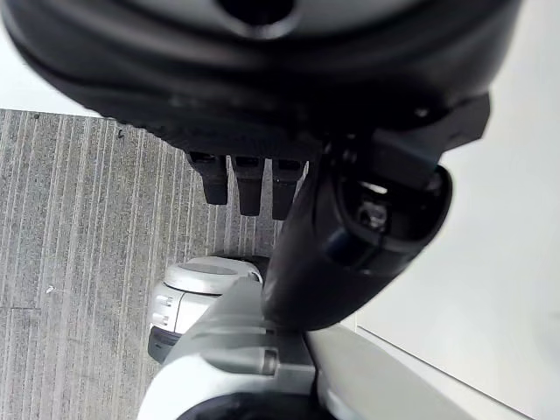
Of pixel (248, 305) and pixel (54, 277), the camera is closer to pixel (248, 305).
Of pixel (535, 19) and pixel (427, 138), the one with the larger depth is pixel (535, 19).
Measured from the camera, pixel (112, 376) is 568 millimetres away.
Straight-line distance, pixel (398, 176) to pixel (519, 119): 234 millimetres.
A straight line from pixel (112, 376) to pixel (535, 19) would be 840 millimetres long.
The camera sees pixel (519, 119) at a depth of 209 millimetres.
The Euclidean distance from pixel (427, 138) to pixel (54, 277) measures 759 millimetres.
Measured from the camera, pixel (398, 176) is 52 millimetres away.
